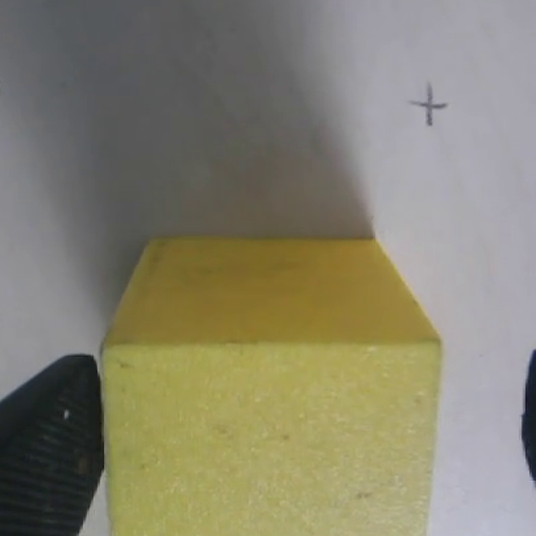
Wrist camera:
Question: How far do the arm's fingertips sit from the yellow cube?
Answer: 1.0cm

